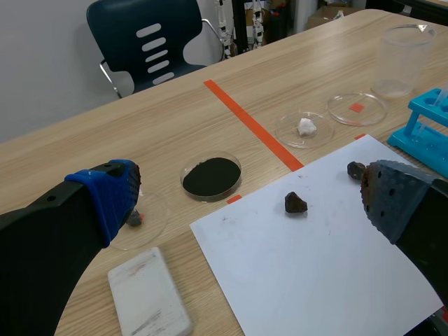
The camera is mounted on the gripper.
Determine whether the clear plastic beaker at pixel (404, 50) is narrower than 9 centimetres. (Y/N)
Y
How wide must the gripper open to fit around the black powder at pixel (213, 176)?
~8.1 centimetres
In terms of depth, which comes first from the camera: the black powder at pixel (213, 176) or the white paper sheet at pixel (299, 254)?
the white paper sheet
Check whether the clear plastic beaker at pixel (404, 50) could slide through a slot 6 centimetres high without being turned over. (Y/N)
N
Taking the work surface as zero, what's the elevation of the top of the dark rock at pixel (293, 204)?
~2.0 centimetres
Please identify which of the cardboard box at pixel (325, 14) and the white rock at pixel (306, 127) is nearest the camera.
the white rock
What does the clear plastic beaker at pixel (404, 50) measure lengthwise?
~12.6 centimetres
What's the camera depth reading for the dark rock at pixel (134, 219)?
~34.6 centimetres
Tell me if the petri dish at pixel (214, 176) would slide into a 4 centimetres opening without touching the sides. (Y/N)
N
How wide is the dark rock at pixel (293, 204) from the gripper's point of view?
~2.4 centimetres
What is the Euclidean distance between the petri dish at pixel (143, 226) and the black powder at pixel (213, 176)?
~11.5 centimetres
